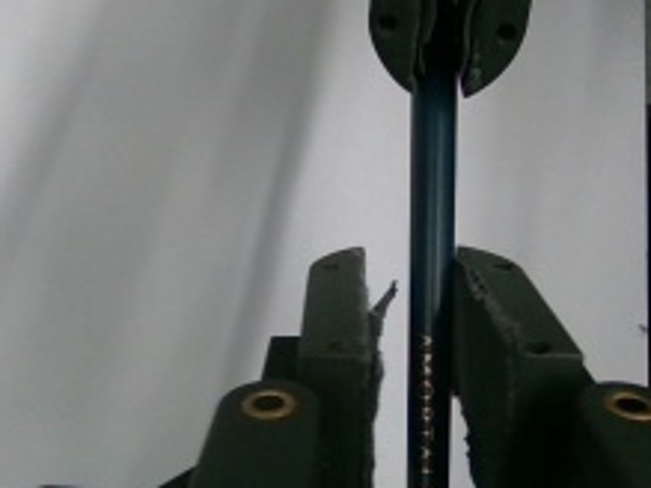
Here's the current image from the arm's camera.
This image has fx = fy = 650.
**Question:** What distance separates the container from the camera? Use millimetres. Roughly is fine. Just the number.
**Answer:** not found

**Question:** Where in the image do you see the dark blue pencil, and how far from the camera (in millimetres)?
**Answer:** column 432, row 203, 97 millimeters

